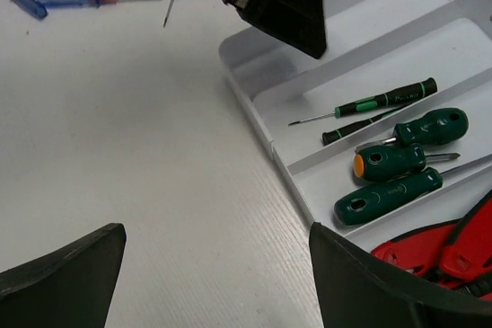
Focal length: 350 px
**Measure the sideways offset of the matching screwdriver at 379,164 from the jaws. Give it in mm. Answer in a sentence.**
The left/right displacement of the matching screwdriver at 379,164 relative to the tool tip is 136 millimetres to the right.

**Left/right offset of the tray at 403,29 with respect to the end effector? Give it in mm. Answer in a sentence.**
The left-right offset of the tray at 403,29 with respect to the end effector is 182 millimetres to the right.

**What is the forward (approach-axis) distance from the jaw tips to the tray at 403,29? Give it in mm. Answer in a sentence.**
In the gripper's forward direction, the gap from the tips to the tray at 403,29 measures 278 millimetres.

**Compute the distance along the gripper's forward axis from the finger tips to the matching screwdriver at 379,164. Give it in mm. Answer in a sentence.**
To be level with the matching screwdriver at 379,164, the gripper must still advance 135 millimetres.

